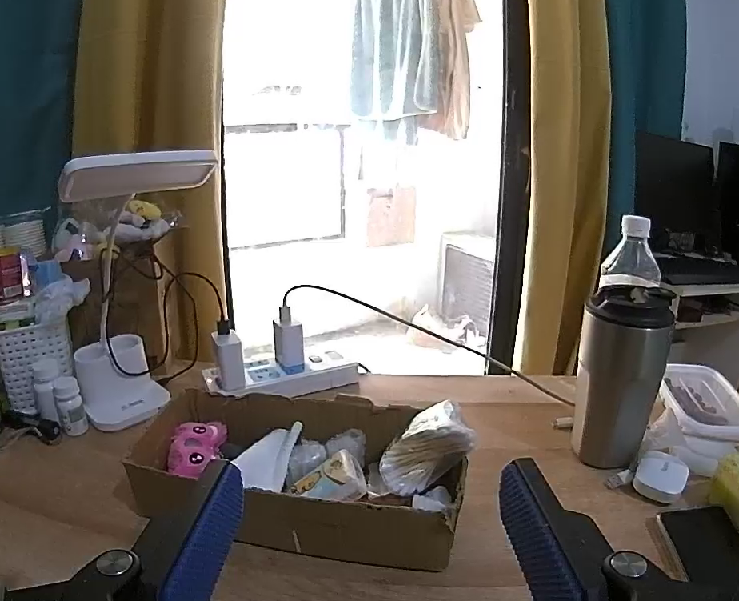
distance from camera to pixel <709, 105>?
A) 157.7 cm B) 46.1 cm C) 85.3 cm D) 291.7 cm
A
Estimate the camera's range to pixel <608, 445>.
A) 41.3 cm B) 20.2 cm
A
delta depth pixel <508, 30> vs pixel <627, 267>?
A) 326.1 cm B) 68.2 cm C) 149.1 cm
B
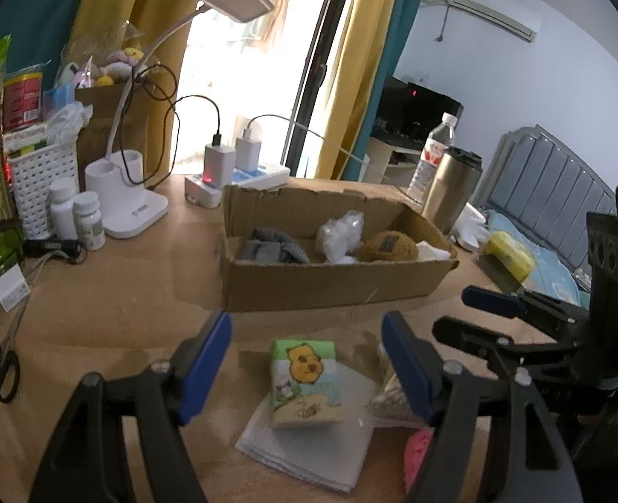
distance from camera to pixel <147, 282>?
A) 45.0 cm B) 22.2 cm
B
Estimate the camera's range to pixel <398, 50>.
A) 231.1 cm B) 124.4 cm
B
delta depth pixel <85, 248> vs pixel <328, 358>?
A) 0.8 cm B) 8.7 cm C) 1.8 cm D) 3.9 cm
D
